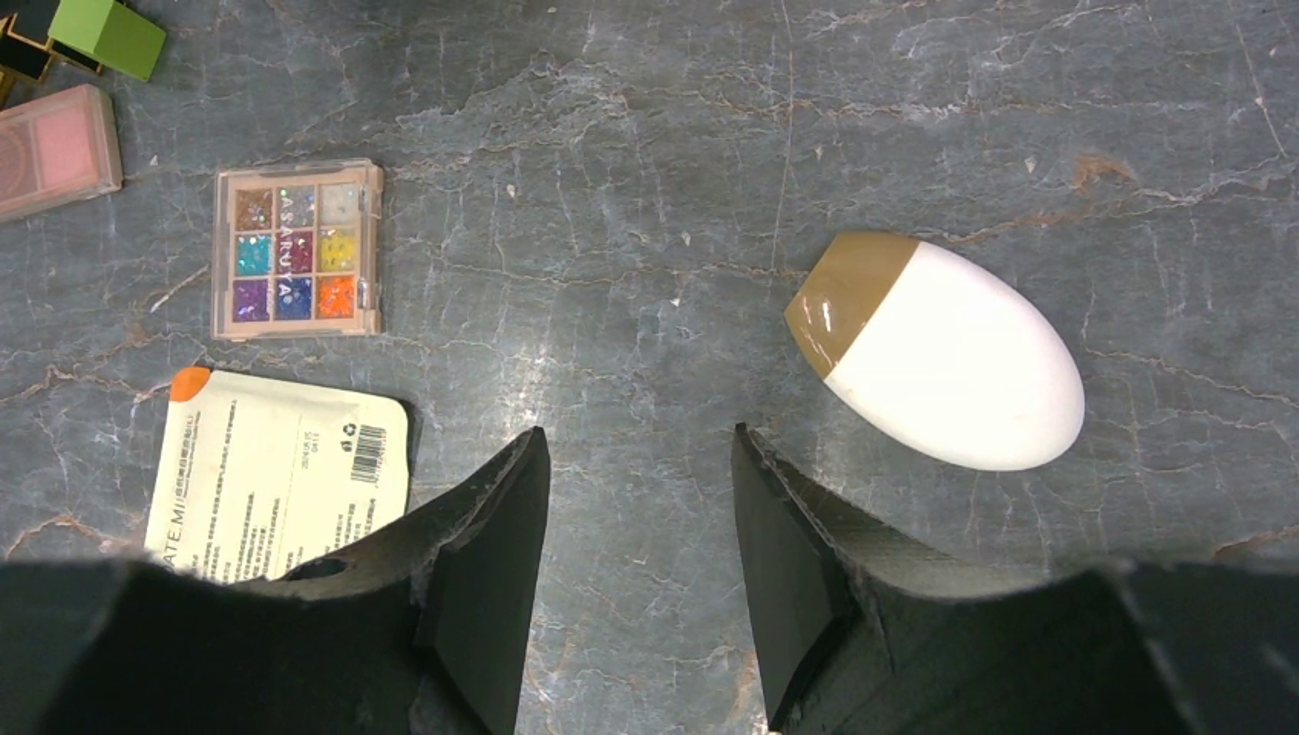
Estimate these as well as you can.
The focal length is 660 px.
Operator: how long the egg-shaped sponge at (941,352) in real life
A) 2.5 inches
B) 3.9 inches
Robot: B)
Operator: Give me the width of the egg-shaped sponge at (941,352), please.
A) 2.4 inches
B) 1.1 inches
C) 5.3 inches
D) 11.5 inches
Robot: A)
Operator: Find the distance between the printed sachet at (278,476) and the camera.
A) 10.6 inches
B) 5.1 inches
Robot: A)
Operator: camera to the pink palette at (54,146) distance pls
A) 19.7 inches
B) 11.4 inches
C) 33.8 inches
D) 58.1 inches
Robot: B)
